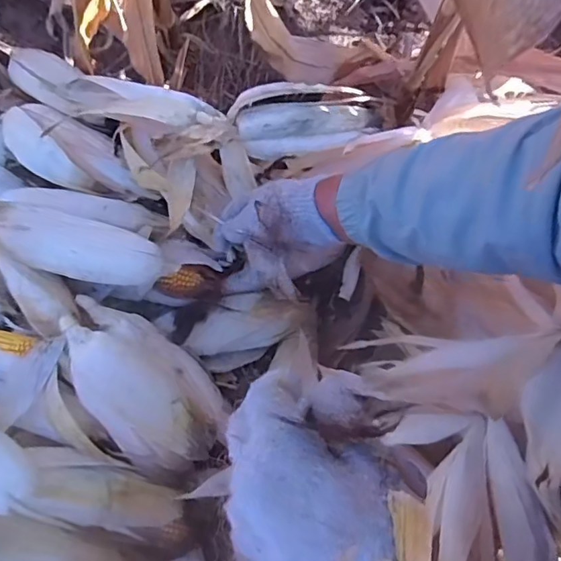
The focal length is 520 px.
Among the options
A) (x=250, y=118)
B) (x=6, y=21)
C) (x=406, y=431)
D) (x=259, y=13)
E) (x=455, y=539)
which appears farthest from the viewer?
(x=6, y=21)

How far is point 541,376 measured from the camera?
0.51 metres

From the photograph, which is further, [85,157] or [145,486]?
[85,157]

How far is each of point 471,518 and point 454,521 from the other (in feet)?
0.06

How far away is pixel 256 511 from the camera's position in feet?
0.86

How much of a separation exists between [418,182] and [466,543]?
0.33m

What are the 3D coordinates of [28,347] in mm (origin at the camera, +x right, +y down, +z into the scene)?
(-296, 79, 606)

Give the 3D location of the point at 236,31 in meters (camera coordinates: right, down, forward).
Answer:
(-0.066, -0.368, 0.797)

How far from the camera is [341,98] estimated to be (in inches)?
26.35

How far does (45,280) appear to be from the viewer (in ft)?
2.04

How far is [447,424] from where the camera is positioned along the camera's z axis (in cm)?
54.9

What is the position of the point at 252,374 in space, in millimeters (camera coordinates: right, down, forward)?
(-38, 128, 700)

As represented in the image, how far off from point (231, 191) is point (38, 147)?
25.3 cm

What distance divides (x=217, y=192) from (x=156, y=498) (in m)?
0.37

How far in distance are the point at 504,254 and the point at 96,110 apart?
47.0 centimetres

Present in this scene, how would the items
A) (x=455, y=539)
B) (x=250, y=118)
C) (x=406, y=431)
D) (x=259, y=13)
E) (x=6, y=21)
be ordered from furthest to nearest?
(x=6, y=21) > (x=259, y=13) > (x=250, y=118) > (x=406, y=431) > (x=455, y=539)

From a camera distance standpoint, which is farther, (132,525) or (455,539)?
(132,525)

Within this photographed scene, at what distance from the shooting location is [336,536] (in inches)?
9.34

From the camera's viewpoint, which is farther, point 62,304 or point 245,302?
point 245,302

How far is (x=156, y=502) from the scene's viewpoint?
577mm

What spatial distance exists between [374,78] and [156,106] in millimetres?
298

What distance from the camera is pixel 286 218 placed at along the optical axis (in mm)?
515

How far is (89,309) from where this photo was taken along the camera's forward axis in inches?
24.89
